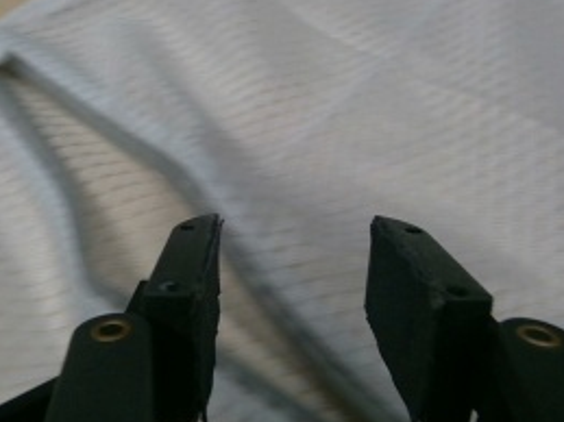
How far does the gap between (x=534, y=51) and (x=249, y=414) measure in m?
0.184

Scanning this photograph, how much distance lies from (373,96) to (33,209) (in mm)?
132

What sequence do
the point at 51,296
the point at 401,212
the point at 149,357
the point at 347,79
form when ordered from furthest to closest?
the point at 347,79, the point at 401,212, the point at 51,296, the point at 149,357

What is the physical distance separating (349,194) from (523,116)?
7.7 centimetres

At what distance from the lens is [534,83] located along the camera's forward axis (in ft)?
0.640

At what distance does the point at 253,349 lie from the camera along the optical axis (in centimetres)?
13.7

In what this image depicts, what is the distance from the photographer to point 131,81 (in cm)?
18.2

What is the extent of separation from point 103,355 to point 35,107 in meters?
0.149

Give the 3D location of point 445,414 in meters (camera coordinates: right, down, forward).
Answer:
(0.025, 0.032, 0.075)

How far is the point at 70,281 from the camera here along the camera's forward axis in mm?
144

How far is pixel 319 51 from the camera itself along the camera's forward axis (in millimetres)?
198

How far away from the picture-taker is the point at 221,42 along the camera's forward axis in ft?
0.645

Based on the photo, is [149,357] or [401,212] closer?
[149,357]

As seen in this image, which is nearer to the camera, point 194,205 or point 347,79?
point 194,205

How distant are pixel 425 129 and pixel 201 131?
0.083 m

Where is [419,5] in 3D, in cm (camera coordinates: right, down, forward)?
(6.1, -9.2, 21.6)

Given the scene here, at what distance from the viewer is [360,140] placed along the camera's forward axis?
177 mm

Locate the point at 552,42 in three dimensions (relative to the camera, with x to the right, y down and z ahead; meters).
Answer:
(0.113, -0.071, 0.208)

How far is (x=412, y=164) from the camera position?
6.82 inches

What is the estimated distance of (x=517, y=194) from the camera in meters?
0.167

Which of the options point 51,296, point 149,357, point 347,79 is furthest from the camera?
point 347,79

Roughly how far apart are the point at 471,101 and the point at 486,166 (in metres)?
0.031

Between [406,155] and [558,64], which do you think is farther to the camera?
[558,64]
